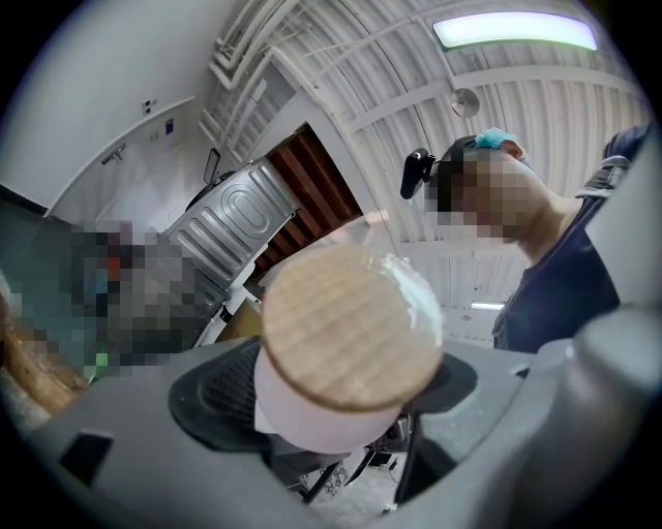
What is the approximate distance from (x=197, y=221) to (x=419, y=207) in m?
2.038

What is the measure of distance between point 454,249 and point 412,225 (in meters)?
0.657

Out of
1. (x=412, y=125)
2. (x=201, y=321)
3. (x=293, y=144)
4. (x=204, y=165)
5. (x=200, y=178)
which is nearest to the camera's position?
(x=201, y=321)

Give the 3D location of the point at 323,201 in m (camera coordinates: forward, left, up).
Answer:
(1.948, 0.087, 0.772)

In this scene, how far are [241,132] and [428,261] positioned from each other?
10.571 ft

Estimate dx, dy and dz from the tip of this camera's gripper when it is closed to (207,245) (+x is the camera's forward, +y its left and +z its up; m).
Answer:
(0.634, 0.697, 0.143)

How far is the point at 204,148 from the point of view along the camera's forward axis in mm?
2039

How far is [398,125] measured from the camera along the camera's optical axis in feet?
3.499

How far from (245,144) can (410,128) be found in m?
2.306

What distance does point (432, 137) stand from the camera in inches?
39.58

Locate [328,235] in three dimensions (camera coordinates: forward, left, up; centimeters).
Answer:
(221.8, 2.3, 37.9)

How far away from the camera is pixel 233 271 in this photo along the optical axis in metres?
0.851

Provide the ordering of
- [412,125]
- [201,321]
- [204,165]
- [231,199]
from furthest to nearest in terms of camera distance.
[204,165]
[412,125]
[231,199]
[201,321]

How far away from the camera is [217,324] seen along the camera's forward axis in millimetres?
1171

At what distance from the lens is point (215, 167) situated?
225.2 cm

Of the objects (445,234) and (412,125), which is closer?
(412,125)

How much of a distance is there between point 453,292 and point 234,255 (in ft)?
10.419

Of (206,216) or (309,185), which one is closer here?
(206,216)

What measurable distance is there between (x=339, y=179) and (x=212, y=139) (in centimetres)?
216.1

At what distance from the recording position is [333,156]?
4.577 feet

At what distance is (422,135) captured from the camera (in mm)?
1041

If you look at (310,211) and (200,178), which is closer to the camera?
(310,211)

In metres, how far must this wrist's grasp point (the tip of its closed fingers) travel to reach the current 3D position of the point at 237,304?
1.603

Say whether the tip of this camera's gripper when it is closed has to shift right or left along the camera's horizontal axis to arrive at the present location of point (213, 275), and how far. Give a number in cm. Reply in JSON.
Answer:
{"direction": "left", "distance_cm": 67.0}

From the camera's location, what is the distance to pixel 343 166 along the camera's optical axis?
143.9 centimetres

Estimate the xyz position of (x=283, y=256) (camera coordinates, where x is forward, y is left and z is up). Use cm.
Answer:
(246.4, 74.5, 7.4)

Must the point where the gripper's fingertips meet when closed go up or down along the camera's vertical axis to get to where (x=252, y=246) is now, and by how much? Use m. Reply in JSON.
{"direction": "up", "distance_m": 0.150}
